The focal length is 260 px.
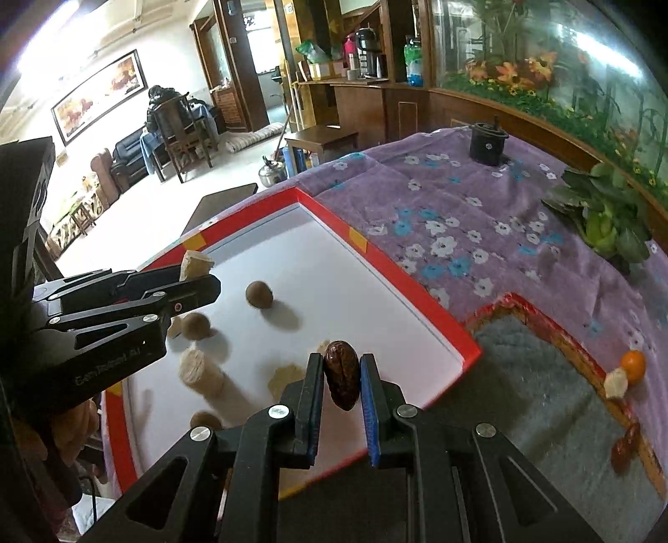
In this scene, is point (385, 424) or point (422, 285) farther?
point (422, 285)

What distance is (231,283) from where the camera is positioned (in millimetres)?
228

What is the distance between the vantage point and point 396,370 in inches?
6.30

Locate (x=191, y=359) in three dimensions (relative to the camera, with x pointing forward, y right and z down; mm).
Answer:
(150, -97, 42)

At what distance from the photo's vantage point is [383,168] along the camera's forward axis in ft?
1.071

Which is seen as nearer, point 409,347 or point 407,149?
point 409,347

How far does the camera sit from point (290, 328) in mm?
190

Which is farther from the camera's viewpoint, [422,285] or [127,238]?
[127,238]

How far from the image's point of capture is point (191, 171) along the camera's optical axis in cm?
247.6

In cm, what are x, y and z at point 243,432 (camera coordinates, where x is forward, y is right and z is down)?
(6.5, -2.7, 4.0)

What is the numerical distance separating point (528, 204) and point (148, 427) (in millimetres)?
487

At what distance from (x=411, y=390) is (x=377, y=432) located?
0.088 m

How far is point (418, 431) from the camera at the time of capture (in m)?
0.068

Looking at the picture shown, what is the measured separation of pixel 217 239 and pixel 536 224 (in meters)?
0.385

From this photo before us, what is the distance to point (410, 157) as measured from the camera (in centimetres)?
34.4

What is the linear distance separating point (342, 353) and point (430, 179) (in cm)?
29.3

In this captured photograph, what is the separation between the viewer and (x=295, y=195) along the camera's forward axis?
28.3cm

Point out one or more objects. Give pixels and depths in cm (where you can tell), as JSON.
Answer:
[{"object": "purple flowered cloth", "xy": [459, 217], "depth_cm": 25.4}, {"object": "leafy green plant", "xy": [601, 213]}, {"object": "dark brown date", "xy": [342, 374], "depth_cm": 11.1}]
